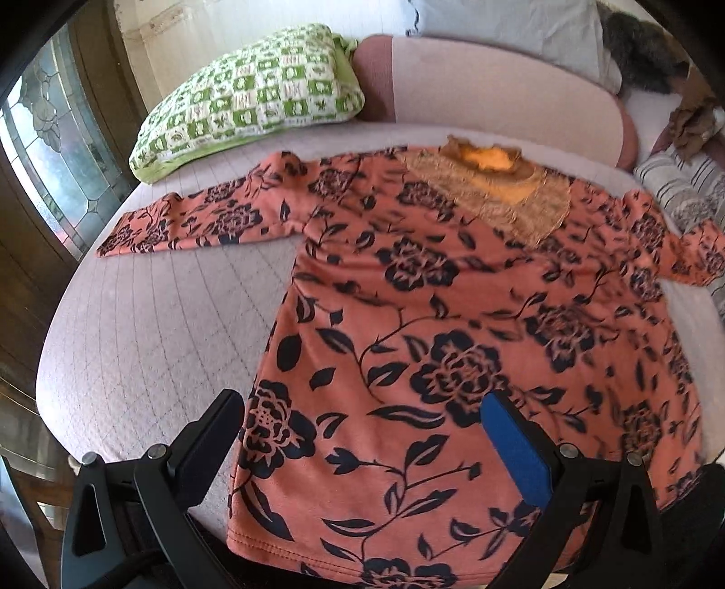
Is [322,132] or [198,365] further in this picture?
[322,132]

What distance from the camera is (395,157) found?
0.373 meters

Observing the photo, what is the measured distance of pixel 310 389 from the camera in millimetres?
194

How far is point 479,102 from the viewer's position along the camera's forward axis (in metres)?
0.445

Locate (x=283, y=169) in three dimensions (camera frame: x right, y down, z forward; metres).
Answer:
(-0.105, -0.191, 0.333)

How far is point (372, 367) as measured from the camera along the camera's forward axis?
20.0cm

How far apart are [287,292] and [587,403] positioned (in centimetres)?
27.8

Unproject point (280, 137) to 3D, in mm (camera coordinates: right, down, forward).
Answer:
(-160, -343, 459)

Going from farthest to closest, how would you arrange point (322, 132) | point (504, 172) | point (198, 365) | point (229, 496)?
1. point (322, 132)
2. point (504, 172)
3. point (198, 365)
4. point (229, 496)

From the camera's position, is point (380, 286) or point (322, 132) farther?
point (322, 132)

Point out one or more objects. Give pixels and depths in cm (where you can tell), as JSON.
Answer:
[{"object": "pink quilted bed", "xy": [150, 326], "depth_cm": 24.2}, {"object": "window", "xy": [50, 150]}]

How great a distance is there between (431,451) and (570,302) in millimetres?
199

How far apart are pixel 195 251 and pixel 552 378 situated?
397 mm

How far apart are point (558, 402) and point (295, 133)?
59.4 cm

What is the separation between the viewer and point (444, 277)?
24.3cm

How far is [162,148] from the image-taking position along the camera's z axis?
376 mm

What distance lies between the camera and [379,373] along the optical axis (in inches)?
7.79

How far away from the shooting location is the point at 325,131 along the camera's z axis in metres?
0.467
